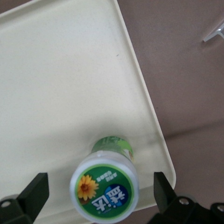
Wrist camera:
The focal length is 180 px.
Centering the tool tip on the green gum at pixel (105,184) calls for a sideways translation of 3 mm right.
